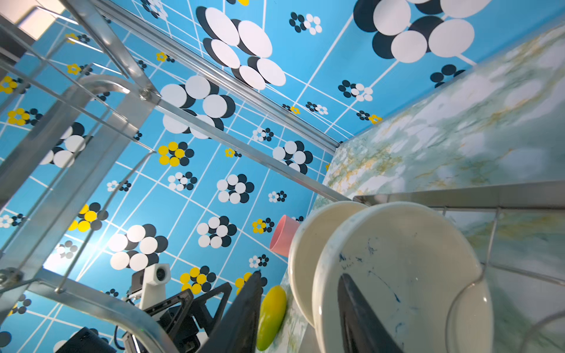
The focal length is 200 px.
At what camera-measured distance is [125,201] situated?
60.1cm

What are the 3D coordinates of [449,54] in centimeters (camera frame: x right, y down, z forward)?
(25.1, -17.8, 31.7)

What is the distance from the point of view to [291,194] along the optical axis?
0.717 m

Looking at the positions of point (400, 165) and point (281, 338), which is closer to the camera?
point (400, 165)

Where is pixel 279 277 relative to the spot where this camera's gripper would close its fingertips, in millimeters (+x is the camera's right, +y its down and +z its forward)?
(-46, 285, 583)

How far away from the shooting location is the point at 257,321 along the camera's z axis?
0.310ft

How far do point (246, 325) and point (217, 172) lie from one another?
64.0 centimetres

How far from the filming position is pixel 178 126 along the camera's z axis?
0.653 metres

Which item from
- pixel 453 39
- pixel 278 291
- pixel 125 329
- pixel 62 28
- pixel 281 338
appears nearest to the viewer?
pixel 125 329

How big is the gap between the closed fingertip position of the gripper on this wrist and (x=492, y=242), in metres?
0.181

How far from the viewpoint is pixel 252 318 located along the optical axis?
3.27 inches

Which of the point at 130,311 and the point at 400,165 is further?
the point at 400,165

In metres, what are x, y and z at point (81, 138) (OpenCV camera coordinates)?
(-0.629, -0.096, 0.586)

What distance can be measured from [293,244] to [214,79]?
66.7cm

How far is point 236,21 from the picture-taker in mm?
465

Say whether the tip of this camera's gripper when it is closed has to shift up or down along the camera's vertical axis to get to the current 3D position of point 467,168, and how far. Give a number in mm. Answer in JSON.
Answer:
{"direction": "up", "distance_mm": 55}

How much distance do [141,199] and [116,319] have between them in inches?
20.76

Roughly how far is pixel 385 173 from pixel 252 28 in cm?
42.3

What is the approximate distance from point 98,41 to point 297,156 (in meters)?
0.605

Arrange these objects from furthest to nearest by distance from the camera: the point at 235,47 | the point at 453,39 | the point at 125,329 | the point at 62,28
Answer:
the point at 62,28, the point at 235,47, the point at 453,39, the point at 125,329

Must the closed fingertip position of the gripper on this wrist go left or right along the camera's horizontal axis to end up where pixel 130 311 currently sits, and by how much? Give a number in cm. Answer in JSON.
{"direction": "left", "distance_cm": 16.2}

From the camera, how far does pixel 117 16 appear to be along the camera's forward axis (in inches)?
23.70

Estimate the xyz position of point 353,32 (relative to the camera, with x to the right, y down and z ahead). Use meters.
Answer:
(0.111, -0.243, 0.365)

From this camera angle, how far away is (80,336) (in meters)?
0.288

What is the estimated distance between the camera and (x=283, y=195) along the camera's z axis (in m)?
0.710

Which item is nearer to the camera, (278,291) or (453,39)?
(453,39)

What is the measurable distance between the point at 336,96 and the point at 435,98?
24.2cm
